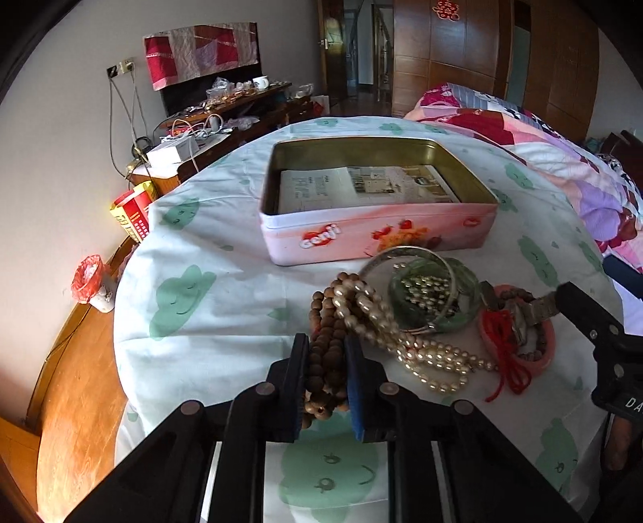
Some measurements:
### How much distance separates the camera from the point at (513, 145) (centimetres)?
About 51.8 centimetres

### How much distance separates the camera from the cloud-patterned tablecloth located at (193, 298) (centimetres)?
About 15.9 centimetres

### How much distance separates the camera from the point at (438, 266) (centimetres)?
About 16.1 centimetres

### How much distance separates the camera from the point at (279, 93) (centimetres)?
About 139.9 centimetres

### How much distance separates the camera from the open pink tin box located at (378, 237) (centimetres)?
About 17.9 centimetres

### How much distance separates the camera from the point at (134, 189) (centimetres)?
About 94.7 centimetres

